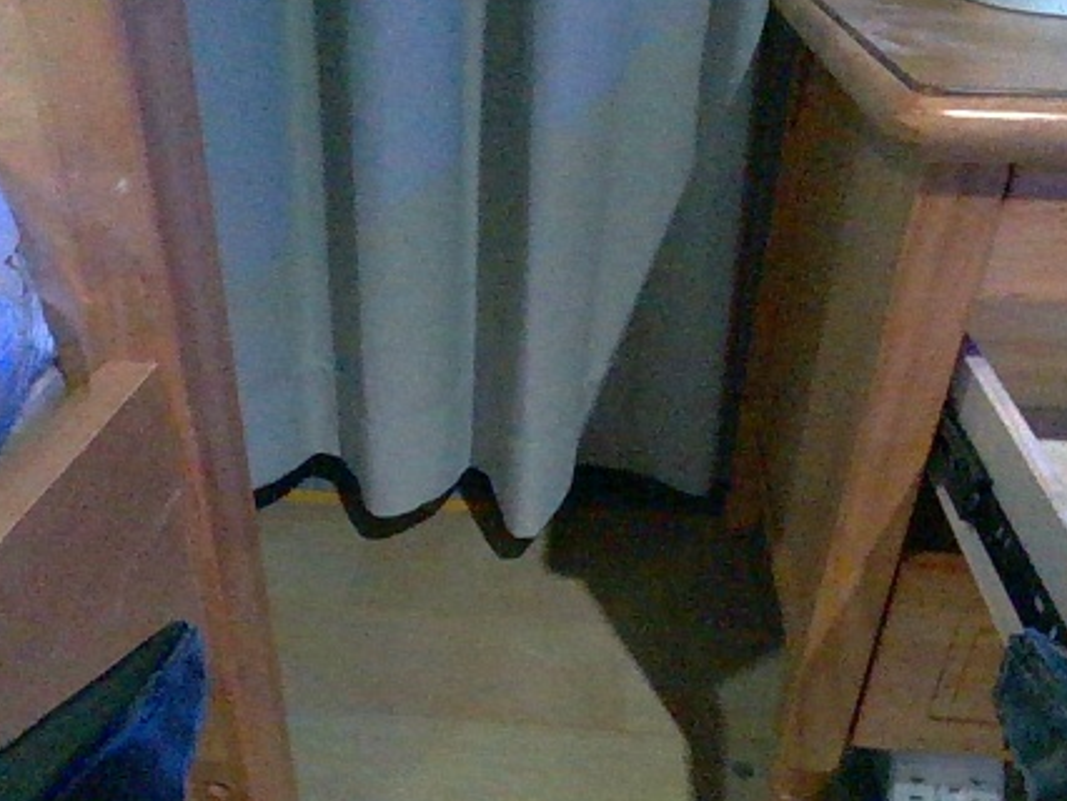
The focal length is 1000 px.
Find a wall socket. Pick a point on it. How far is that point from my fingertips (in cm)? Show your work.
Where the fingertips would meet: at (595, 667), depth ≈ 10.2 cm
Wall socket: at (945, 792), depth ≈ 68.5 cm
Ahead = object depth − fingertip depth = 68.5 − 10.2 = 58.3 cm
Right of the fingertips ≈ 29.3 cm
Down from the fingertips ≈ 21.0 cm
Distance = √(ahead² + right² + down²) = √(58.3² + 29.3² + 21.0²) = 68.5 cm
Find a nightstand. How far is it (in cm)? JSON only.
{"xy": [885, 344], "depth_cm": 46.2}
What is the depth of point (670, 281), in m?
0.859
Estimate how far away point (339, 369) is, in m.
0.894
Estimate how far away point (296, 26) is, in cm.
71.6
